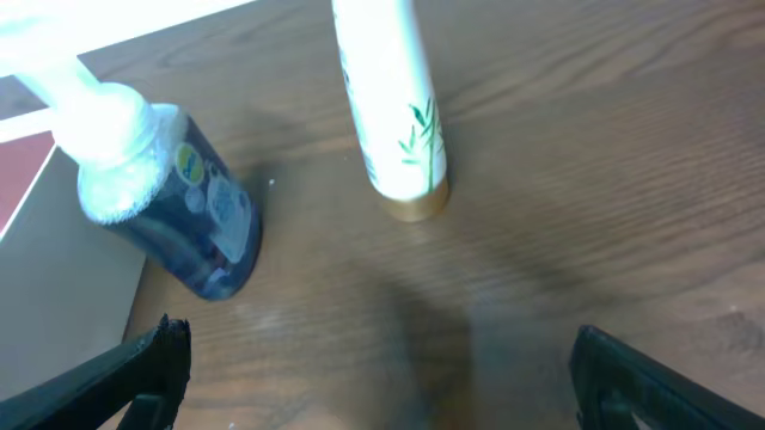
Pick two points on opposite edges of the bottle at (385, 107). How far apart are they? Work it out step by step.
True span ≈ 4.1 cm
Edges: (353, 115), (434, 97)
Apparent span = √((434 - 353)² + (115 - 97)²) = 83 px
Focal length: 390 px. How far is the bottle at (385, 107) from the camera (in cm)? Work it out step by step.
Depth = focal length · true span / apparent span = 390 · 4.1 / 83 = 19.3 cm
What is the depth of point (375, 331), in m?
0.215
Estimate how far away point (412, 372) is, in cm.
19.8
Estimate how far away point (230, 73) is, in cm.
42.3
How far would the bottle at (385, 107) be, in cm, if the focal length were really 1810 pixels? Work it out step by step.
Depth = focal length · true span / apparent span = 1810 · 4.1 / 83 = 89.4 cm
